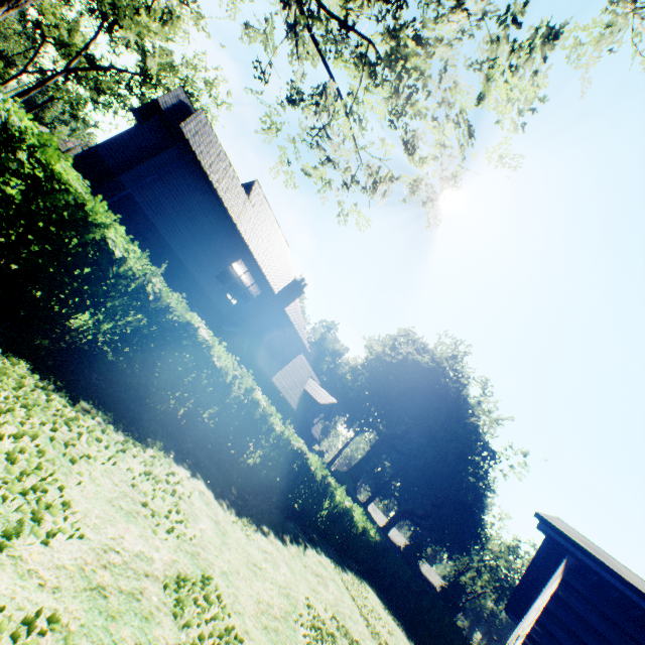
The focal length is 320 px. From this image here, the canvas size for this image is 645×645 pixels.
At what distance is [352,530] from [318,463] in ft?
27.9

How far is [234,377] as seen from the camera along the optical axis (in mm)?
10484

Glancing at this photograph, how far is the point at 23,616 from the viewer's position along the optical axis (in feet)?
8.13

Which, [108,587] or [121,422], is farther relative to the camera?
[121,422]

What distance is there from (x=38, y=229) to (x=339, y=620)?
494 inches

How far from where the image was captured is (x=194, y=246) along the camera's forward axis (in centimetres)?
1692

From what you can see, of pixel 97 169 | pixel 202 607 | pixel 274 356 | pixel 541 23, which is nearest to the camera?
pixel 202 607

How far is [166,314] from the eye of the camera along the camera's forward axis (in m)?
7.73

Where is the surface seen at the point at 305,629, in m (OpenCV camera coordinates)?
(-0.37, 6.82, 7.17)

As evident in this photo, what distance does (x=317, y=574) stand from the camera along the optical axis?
1141 cm

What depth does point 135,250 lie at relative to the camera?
7109 mm

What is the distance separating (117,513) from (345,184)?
8631 mm

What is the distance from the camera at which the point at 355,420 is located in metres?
57.8

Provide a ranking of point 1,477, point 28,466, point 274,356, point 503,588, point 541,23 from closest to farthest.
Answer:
point 1,477 < point 28,466 < point 541,23 < point 274,356 < point 503,588

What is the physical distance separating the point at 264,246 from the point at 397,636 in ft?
71.7

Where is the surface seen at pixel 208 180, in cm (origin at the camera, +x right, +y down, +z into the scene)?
(-558, -691, 1573)

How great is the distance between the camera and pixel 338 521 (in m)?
17.1

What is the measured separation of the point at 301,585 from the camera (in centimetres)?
927

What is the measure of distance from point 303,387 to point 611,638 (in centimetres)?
2607

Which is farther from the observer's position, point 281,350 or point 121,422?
point 281,350

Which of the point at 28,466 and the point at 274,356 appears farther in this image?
the point at 274,356

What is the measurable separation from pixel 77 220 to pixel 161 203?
10472 mm

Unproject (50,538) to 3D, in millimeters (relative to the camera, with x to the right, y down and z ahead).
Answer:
(-2666, 2122, 3166)
